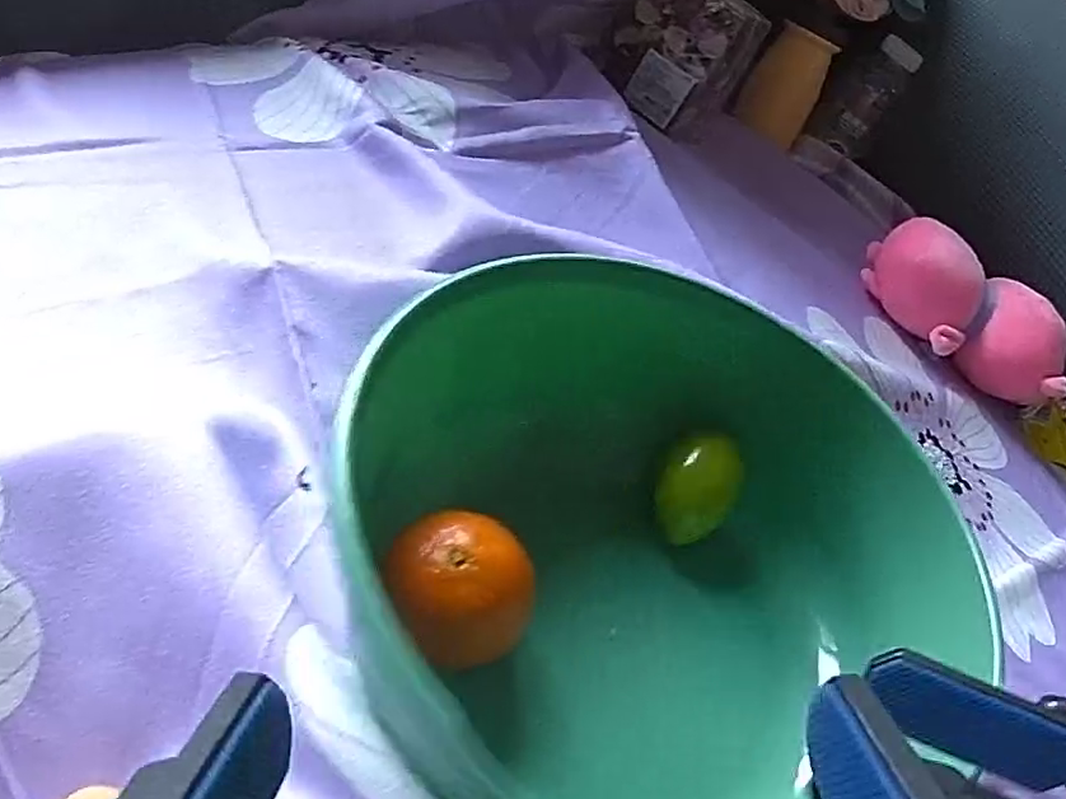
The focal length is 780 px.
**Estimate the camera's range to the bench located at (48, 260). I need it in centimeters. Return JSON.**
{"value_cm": 26}

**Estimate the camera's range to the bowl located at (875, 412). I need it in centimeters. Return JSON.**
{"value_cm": 27}

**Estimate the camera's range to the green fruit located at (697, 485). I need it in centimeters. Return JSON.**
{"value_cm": 27}

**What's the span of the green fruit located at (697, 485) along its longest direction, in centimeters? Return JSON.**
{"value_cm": 4}

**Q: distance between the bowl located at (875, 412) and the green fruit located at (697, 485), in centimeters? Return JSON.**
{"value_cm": 7}

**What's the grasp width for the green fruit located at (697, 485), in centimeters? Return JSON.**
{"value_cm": 3}

